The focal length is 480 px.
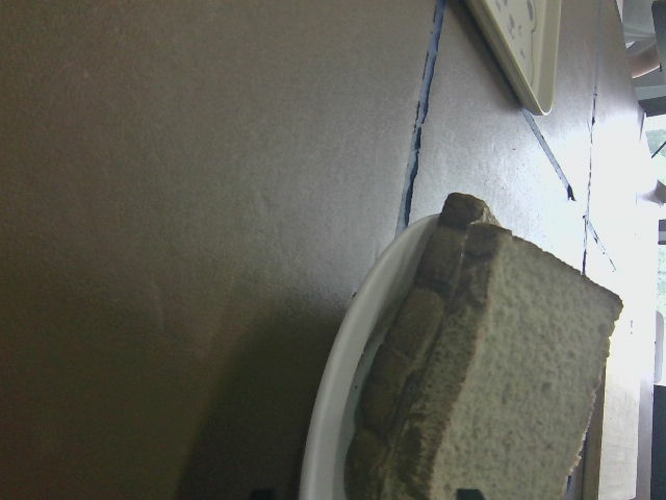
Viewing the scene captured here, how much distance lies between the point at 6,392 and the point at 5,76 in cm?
7.1

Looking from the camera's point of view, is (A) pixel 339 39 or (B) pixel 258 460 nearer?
(B) pixel 258 460

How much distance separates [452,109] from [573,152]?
30.3cm

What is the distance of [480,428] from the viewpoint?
0.169 m

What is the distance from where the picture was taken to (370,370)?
174 mm

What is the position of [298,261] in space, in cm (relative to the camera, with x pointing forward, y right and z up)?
(18.3, -1.3, -0.3)

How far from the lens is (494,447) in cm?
17.4

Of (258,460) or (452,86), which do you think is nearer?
(258,460)

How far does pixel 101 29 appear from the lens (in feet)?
0.411

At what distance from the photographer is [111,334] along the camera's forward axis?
12.7cm

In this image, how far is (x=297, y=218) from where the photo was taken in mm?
182

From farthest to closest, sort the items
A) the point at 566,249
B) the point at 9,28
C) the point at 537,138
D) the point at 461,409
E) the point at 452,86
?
the point at 566,249 > the point at 537,138 > the point at 452,86 > the point at 461,409 > the point at 9,28

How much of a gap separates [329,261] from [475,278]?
2.28 inches

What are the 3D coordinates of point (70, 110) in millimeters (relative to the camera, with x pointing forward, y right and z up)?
(119, -65, 35)

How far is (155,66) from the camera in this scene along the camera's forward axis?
13.7cm

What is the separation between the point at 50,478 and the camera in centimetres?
11.5

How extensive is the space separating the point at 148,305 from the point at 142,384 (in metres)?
0.022

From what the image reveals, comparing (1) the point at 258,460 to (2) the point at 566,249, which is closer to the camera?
(1) the point at 258,460

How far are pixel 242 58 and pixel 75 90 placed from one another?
0.195ft

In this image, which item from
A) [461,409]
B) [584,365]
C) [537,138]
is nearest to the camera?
[461,409]

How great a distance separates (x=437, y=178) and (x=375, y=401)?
0.148m

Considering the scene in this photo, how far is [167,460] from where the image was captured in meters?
0.139

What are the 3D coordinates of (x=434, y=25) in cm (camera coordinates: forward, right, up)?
(27.1, 5.6, 12.7)
